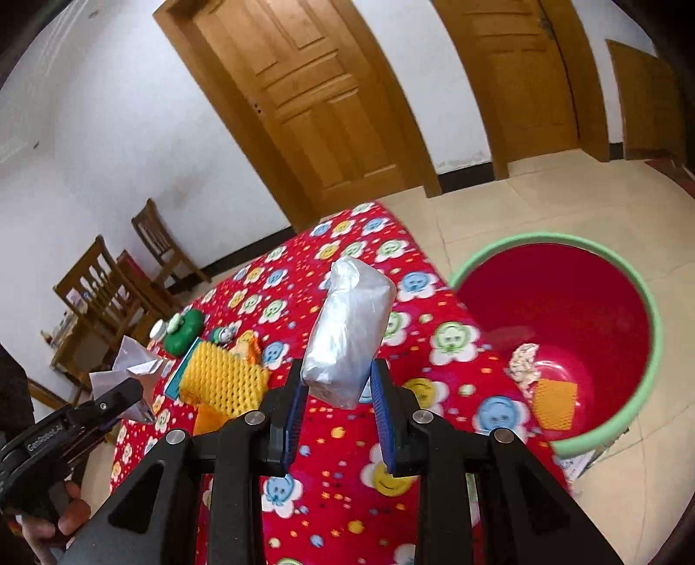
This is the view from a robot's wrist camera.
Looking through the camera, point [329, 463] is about 16.3 cm away.
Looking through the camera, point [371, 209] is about 39.9 cm away.
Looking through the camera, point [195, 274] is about 215.7 cm away.
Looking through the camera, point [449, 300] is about 21.4 cm away.
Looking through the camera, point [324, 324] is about 11.6 cm away.
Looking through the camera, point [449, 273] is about 101.0 cm away.
